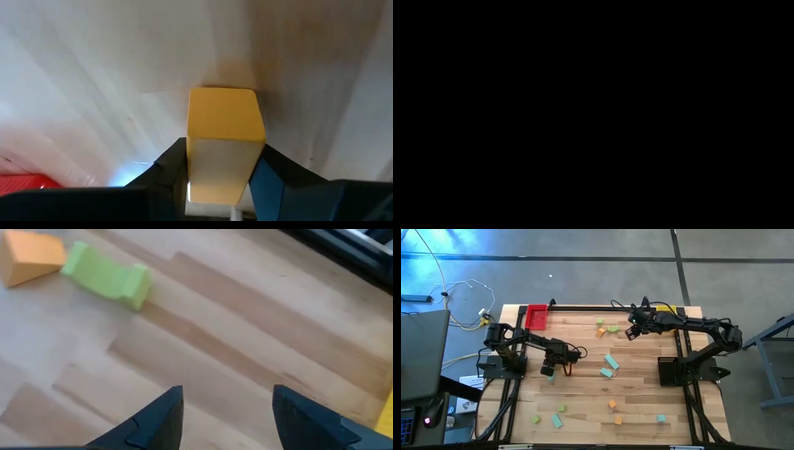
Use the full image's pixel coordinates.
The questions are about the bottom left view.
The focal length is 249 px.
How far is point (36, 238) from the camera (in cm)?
20.5
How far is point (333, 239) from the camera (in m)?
0.225
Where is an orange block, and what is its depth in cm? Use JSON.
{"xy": [30, 257], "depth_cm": 19.7}
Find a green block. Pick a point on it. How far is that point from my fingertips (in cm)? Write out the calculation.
Where the fingertips would meet: pixel (231, 395), depth ≈ 10.9 cm
Green block: pixel (106, 276), depth ≈ 21.1 cm
Forward = object depth - fingertip depth = 21.1 - 10.9 = 10.2 cm
Right of the fingertips ≈ -9.6 cm
Down from the fingertips ≈ -8.4 cm
Distance = √(forward² + right² + down²) = √(10.2² + (-9.6)² + (-8.4)²) = 16.3 cm
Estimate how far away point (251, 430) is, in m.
0.218
